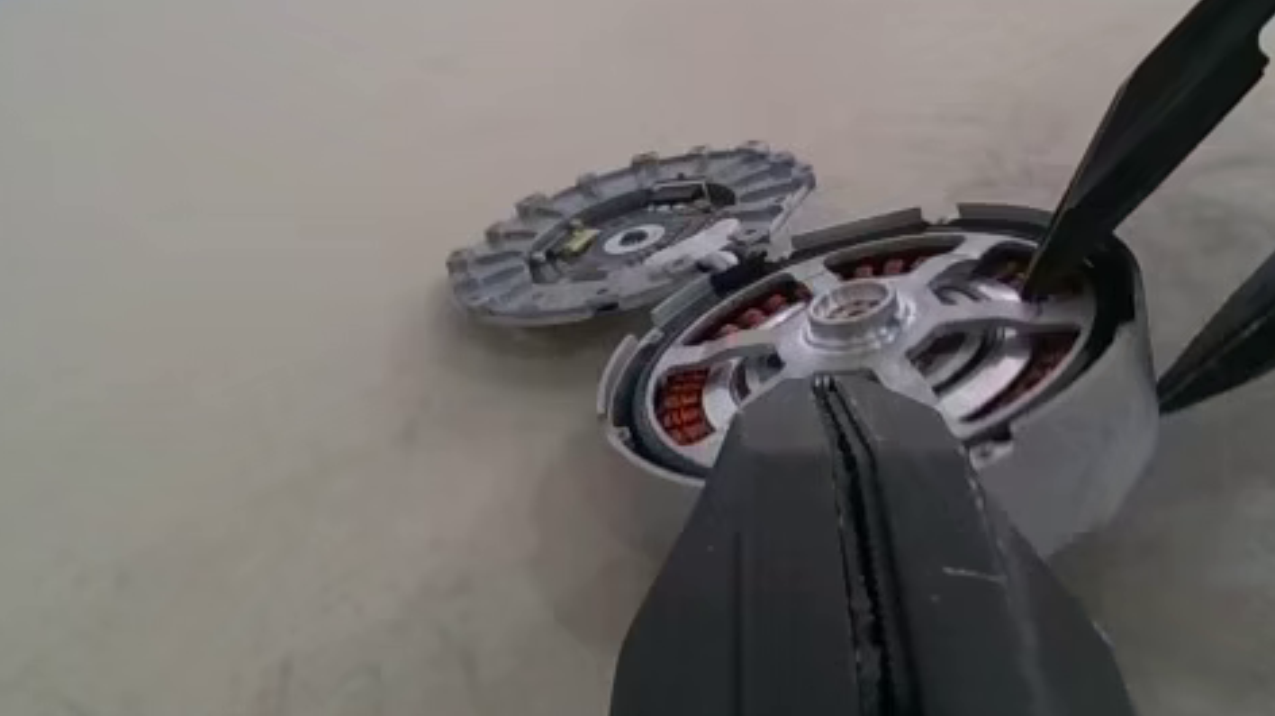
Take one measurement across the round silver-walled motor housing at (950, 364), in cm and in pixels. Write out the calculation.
True size ≈ 9.3 cm
Endpoints: (656, 308), (1155, 404)
Apparent size = sqrt((1155 - 656)^2 + (404 - 308)^2) = 508 px
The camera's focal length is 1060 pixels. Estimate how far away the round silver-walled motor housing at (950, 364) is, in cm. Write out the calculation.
Distance from the camera = focal length * true size / apparent size = 1060 * 9.3 / 508 = 19.4 cm
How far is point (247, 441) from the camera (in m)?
0.22
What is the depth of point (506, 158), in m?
0.32
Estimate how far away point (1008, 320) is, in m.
0.17
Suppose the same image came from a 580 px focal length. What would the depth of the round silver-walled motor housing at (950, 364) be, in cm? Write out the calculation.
Distance from the camera = focal length * true size / apparent size = 580 * 9.3 / 508 = 10.6 cm
